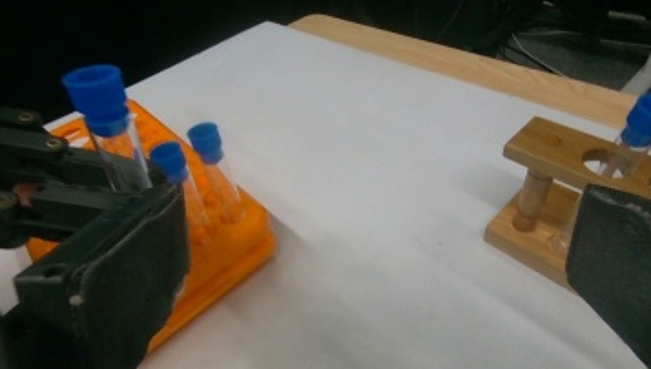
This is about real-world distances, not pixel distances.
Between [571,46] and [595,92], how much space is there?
1.56 m

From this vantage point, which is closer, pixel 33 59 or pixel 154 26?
pixel 33 59

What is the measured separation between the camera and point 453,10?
1.45 metres

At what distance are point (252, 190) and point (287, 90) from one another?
163 mm

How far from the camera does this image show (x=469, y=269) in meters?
0.26

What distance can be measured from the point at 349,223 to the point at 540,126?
146 millimetres

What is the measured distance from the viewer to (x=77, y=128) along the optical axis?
36.2cm

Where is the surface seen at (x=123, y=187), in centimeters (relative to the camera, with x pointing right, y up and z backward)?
(-7.4, -0.1, -14.7)

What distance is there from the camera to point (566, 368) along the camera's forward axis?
0.21m

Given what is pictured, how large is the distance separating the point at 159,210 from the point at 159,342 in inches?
7.98

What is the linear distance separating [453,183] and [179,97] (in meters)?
0.34

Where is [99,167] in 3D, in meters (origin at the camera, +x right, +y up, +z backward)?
(-0.089, 0.007, -0.158)

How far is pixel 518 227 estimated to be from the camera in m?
0.25

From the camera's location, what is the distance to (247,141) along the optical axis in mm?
397

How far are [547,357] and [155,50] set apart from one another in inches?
44.03

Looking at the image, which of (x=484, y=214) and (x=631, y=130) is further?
(x=484, y=214)

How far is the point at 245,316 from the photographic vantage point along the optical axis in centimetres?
25.7

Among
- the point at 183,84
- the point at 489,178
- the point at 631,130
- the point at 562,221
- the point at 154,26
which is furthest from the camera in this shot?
the point at 154,26

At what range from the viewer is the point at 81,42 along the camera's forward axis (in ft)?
2.96

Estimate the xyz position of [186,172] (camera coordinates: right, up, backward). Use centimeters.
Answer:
(-7.3, 0.6, -21.1)

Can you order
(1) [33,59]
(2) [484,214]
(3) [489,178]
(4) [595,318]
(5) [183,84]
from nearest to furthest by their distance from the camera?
1. (4) [595,318]
2. (2) [484,214]
3. (3) [489,178]
4. (5) [183,84]
5. (1) [33,59]

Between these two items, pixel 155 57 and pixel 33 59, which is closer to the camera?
pixel 33 59

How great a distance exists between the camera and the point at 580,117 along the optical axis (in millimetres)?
382
